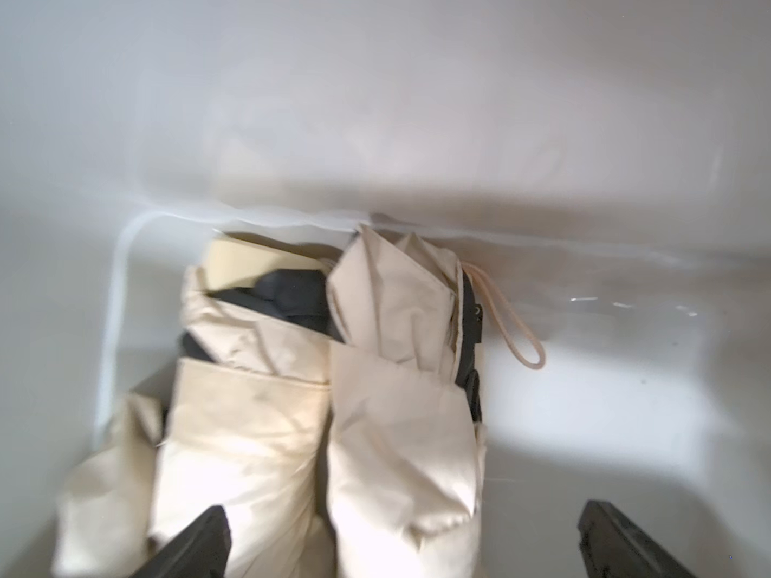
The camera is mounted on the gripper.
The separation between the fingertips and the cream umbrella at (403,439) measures 0.03 m.
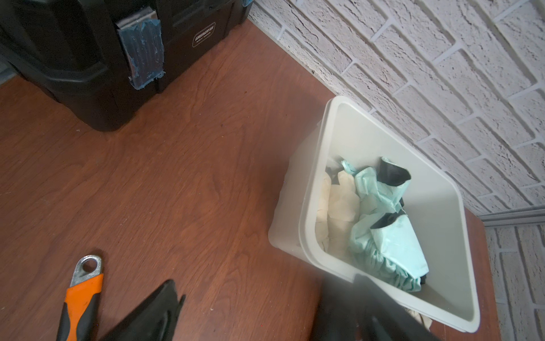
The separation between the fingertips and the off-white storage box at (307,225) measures 0.09 m.
